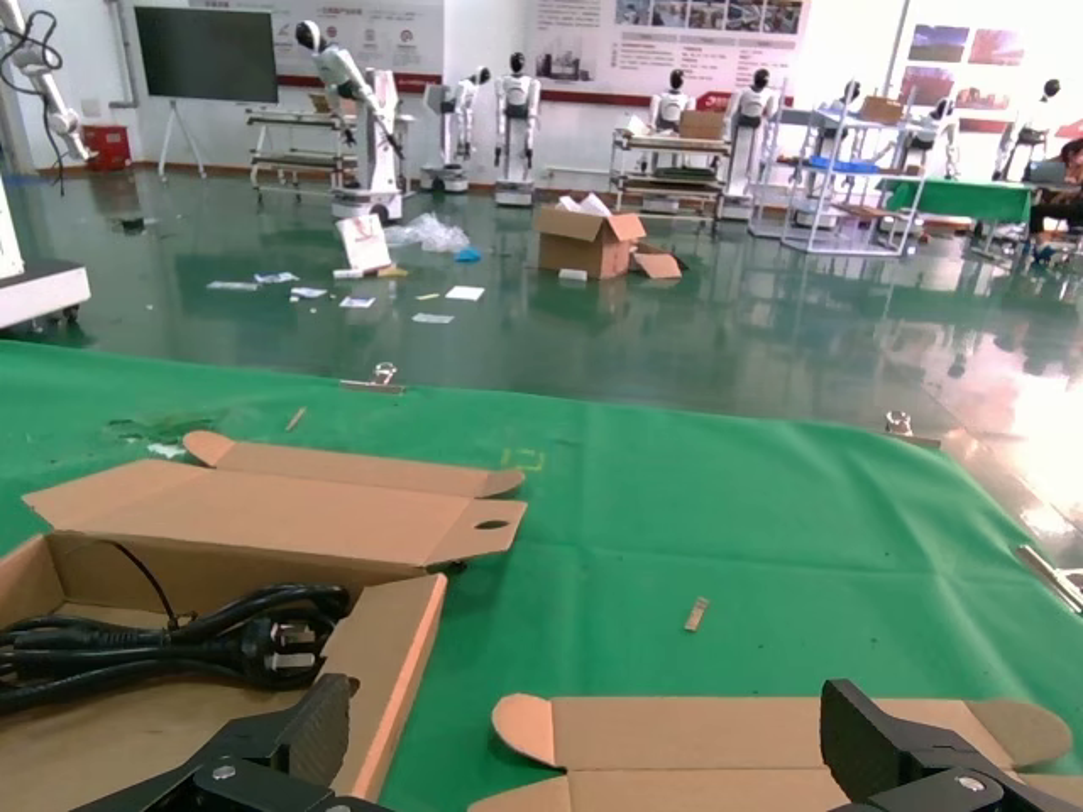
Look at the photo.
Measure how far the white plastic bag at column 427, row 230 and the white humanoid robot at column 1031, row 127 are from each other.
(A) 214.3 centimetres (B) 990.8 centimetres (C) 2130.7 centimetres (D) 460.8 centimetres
(D)

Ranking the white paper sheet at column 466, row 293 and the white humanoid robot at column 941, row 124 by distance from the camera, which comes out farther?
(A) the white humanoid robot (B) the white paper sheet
(A)

